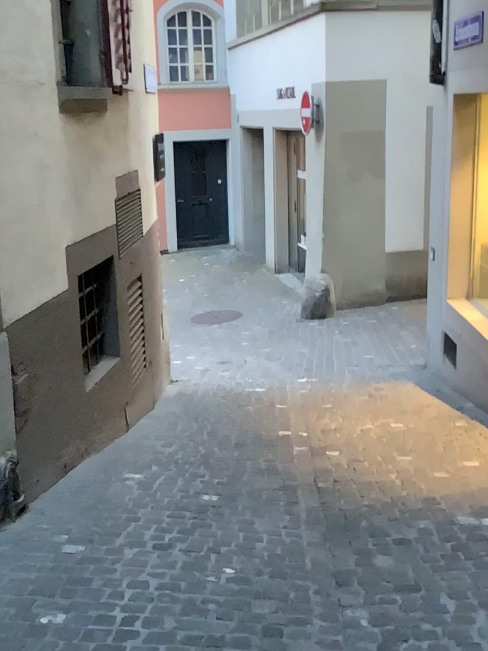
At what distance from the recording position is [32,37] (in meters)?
4.43

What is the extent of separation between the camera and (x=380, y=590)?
3395 mm

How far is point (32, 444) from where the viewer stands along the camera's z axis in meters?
4.67

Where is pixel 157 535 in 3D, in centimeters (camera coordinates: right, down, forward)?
(-38, 91, 397)

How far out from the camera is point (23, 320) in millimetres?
4518

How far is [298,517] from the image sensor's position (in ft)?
14.2

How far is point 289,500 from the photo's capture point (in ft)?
15.1

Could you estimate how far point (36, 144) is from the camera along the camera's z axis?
4473 millimetres

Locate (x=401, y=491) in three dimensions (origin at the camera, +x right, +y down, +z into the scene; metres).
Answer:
(0.81, 0.86, 4.71)

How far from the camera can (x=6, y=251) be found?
410 cm

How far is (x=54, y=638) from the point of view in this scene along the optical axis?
291 cm

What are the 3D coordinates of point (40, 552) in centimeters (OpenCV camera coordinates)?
(-82, 91, 367)
